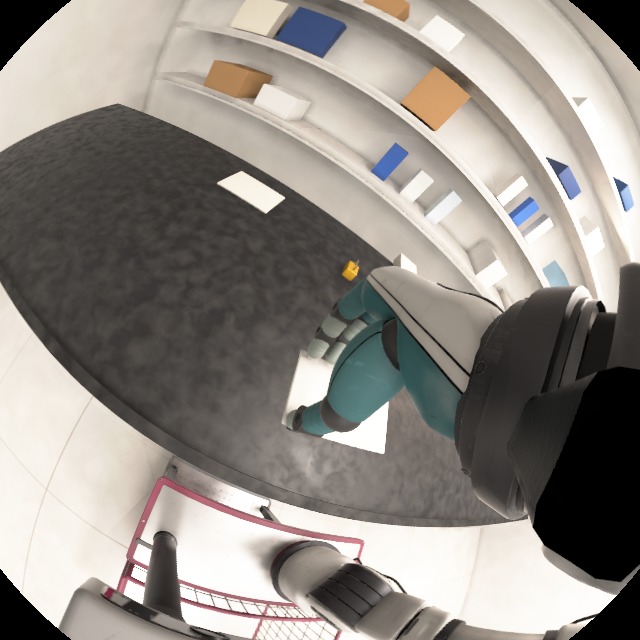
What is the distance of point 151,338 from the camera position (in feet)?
1.43

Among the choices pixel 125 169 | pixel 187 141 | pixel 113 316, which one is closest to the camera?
pixel 113 316

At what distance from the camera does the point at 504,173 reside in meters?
1.00

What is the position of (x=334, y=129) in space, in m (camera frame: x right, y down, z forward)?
(0.088, -1.159, 1.170)

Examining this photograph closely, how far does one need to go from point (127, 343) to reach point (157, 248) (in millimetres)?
277

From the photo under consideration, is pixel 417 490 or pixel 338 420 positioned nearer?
pixel 338 420

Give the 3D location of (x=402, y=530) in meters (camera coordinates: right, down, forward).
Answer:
(0.639, 1.631, 1.318)

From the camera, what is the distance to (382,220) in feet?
5.04

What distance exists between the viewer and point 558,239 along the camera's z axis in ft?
3.58

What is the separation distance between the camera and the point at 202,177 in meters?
0.76

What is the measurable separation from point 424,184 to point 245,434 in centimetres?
137.6

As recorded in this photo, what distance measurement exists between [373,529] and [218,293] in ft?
5.85

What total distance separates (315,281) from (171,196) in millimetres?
578

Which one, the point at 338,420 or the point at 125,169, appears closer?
the point at 338,420

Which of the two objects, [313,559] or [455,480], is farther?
[455,480]

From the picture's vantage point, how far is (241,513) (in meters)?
0.37

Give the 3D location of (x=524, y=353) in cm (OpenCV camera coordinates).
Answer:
(3.9, 0.6, 3.5)

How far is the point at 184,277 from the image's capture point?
545mm

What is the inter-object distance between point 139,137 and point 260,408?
1260 millimetres

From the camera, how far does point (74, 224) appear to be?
40.0 cm

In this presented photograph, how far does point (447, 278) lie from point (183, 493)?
1.95 m

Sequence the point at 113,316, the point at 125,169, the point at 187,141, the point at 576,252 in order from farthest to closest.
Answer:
the point at 576,252, the point at 187,141, the point at 125,169, the point at 113,316

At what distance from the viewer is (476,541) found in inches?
60.88
